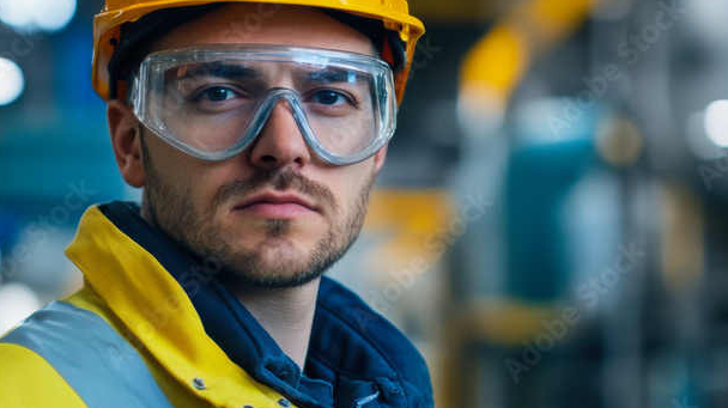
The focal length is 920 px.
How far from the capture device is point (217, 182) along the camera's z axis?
139 cm

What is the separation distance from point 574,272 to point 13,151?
2.97 metres

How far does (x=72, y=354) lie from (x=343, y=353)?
60cm

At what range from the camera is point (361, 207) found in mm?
1542

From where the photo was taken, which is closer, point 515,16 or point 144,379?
point 144,379

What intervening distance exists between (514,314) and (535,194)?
69 cm

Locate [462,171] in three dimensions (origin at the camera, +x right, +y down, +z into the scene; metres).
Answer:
(0.61, -0.20, 5.78)

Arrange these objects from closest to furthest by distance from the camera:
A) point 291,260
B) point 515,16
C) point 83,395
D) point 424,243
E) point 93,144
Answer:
point 83,395, point 291,260, point 93,144, point 515,16, point 424,243

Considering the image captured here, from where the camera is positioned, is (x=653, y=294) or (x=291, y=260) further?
(x=653, y=294)

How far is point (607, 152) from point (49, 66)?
3.46 m

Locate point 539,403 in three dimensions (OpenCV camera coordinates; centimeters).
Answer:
(104, 119, 555)

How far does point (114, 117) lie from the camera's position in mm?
1597

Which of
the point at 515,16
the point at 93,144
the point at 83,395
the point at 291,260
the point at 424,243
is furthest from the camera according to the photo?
the point at 424,243

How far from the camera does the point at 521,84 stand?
18.9ft

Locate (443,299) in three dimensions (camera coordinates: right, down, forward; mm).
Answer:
(488, 593, 5724)

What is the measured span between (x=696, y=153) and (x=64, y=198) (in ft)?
10.1

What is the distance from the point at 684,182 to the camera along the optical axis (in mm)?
4628

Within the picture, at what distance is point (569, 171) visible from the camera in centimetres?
501

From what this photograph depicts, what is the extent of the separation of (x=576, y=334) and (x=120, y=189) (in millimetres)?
2596

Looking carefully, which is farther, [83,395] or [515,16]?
[515,16]

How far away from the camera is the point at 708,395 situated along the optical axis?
4560mm

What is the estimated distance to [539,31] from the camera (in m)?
5.78

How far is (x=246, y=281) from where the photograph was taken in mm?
1403
